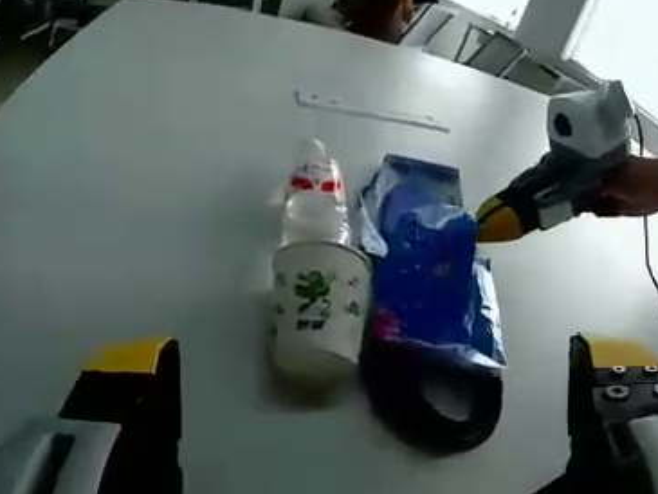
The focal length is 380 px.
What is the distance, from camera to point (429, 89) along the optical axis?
83.9 cm

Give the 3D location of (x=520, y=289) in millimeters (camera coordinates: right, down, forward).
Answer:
(208, 54, 382)

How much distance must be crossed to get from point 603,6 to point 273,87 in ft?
9.594

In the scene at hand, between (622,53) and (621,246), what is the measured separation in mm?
2430

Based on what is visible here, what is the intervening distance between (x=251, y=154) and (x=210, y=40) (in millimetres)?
427

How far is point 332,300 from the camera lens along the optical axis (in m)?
0.239

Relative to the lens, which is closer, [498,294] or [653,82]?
[498,294]

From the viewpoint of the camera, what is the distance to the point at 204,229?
1.069 ft

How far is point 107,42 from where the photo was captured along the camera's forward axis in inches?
21.57

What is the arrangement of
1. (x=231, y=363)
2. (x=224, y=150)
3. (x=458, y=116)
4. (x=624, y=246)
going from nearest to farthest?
(x=231, y=363), (x=224, y=150), (x=624, y=246), (x=458, y=116)

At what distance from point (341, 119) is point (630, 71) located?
2.600 m

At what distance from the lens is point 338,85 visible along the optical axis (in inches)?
26.40

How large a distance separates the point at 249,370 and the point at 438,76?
38.50 inches

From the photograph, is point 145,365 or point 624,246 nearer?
point 145,365

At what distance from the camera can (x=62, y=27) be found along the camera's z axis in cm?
197.5

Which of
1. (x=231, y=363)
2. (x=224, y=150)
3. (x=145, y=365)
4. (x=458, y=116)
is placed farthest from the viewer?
(x=458, y=116)

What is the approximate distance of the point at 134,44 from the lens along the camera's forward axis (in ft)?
1.859

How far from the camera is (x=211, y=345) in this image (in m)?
0.252

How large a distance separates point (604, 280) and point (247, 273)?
477mm

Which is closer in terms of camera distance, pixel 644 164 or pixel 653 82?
pixel 644 164

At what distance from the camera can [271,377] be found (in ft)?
0.815

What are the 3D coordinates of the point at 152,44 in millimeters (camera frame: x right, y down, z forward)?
(-349, -361, 589)

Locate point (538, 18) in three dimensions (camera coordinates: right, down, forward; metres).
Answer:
(1.765, -1.885, 2.427)
